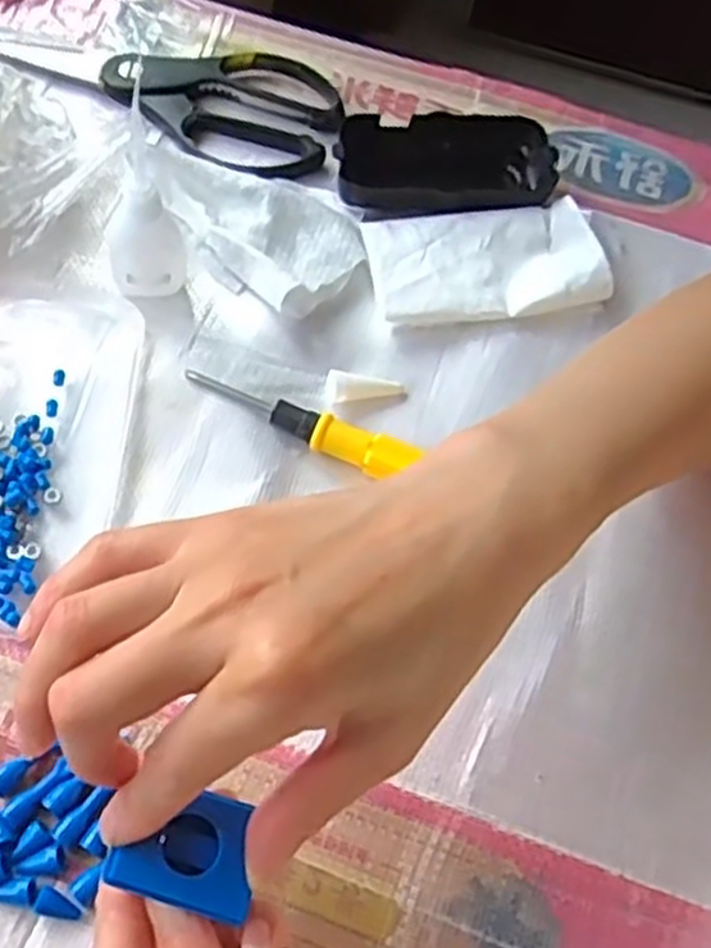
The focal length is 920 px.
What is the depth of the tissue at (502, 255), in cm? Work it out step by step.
Endpoints: (371, 282), (605, 251)
Actual size ~ 11.7 cm
Size in the image = sqrt((605 - 371)**2 + (282 - 251)**2) = 236 px
Distance from the camera = focal length * actual size / size in the image = 920 * 11.7 / 236 = 45.6 cm
